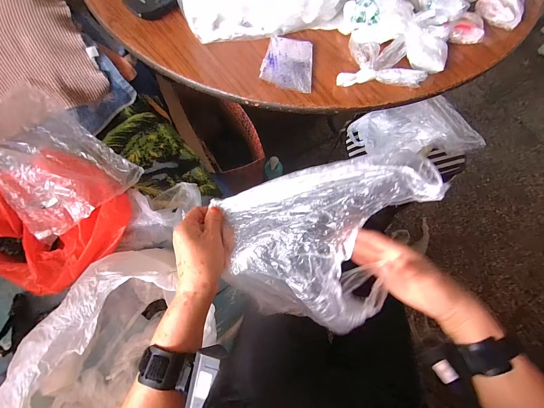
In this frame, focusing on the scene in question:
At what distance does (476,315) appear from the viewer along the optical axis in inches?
12.77

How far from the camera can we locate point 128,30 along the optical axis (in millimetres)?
408

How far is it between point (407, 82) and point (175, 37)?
34.3cm

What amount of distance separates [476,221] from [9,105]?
1478 mm

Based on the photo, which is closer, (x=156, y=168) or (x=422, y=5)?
(x=422, y=5)

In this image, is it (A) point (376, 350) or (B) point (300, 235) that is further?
(A) point (376, 350)

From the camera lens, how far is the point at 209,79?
0.382m

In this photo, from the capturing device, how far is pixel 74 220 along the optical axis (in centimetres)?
49.0

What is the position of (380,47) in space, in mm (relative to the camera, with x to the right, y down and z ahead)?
(151, -218, 377)

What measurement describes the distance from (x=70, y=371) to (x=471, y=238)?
1322 mm

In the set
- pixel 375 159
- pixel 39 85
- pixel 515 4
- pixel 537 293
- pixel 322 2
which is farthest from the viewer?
pixel 537 293

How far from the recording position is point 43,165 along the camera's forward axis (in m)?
0.479

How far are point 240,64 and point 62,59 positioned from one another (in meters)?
0.429

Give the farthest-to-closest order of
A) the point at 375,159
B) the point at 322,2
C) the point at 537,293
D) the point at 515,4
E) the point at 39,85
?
the point at 537,293 > the point at 39,85 > the point at 515,4 > the point at 322,2 > the point at 375,159

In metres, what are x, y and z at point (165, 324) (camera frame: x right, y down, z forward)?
(-0.117, 0.132, 0.297)

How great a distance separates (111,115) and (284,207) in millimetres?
559

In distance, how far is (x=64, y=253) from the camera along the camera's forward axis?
0.514 meters

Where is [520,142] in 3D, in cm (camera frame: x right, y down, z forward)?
(119.2, -29.6, 129.9)

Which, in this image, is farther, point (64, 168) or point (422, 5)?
point (64, 168)

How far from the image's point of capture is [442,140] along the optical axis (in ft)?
1.823

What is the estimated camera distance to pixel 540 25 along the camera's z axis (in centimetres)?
135.4

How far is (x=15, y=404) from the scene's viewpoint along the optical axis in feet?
1.118

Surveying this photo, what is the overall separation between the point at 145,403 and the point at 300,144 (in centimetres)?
108.6
